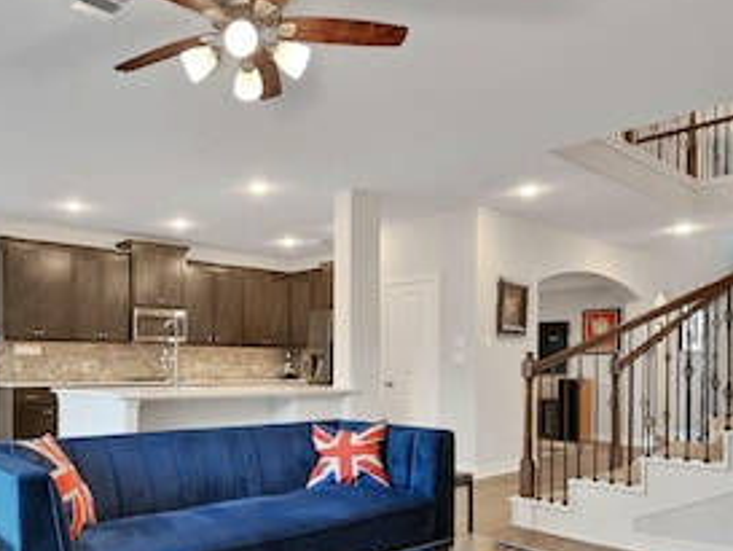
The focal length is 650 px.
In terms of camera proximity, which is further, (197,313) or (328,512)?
(197,313)

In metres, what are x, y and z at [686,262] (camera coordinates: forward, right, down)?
(9.64, 3.89, -0.02)

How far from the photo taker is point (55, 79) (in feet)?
11.6

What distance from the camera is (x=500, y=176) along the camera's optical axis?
592 centimetres

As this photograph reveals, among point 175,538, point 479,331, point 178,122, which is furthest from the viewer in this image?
point 479,331

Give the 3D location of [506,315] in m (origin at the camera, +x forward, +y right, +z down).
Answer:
(7.15, 1.31, 0.49)

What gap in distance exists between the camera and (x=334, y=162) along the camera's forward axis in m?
5.31

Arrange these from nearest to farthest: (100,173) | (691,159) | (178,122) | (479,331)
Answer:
1. (178,122)
2. (100,173)
3. (479,331)
4. (691,159)

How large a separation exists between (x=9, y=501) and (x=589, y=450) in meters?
7.73

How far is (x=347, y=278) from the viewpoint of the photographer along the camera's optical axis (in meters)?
5.91

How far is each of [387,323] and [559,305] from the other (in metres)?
4.41

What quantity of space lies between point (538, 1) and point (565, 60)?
677 millimetres

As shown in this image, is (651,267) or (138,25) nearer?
(138,25)

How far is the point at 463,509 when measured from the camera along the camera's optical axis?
16.9ft

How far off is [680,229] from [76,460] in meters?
7.63

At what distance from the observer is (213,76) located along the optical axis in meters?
3.76

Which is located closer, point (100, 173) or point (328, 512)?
point (328, 512)

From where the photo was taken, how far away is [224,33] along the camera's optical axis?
2.69 m

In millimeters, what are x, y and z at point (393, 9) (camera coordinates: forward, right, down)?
(3224, 52, -1145)

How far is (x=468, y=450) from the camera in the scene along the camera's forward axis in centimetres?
661

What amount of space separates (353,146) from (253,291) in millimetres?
3903

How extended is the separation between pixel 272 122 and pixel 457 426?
3765mm

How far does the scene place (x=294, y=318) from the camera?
8.86m
